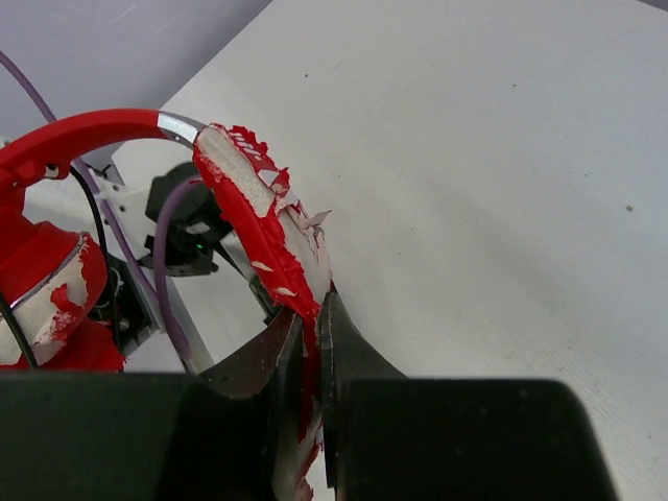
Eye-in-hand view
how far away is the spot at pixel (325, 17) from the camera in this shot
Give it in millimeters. Around 704 millimeters.
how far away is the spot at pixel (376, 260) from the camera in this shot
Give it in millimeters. Around 507 millimeters.
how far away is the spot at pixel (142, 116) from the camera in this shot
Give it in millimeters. Around 132 millimeters.
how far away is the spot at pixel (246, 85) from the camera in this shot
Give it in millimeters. Around 721 millimeters.
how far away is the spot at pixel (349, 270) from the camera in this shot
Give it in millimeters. Around 515 millimeters.
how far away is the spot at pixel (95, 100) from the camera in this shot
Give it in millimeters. Around 751 millimeters.
